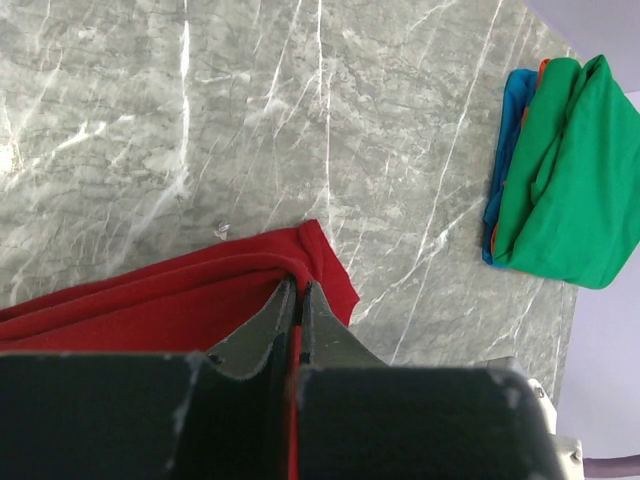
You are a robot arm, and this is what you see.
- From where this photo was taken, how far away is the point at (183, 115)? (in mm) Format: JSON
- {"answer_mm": 235}
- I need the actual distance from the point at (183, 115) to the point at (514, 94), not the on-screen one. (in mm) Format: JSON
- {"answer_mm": 363}
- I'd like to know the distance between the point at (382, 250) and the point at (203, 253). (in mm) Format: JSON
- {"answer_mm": 163}
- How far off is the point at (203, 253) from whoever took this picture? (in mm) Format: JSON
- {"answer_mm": 247}
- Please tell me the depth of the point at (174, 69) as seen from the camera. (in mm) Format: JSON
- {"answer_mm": 228}
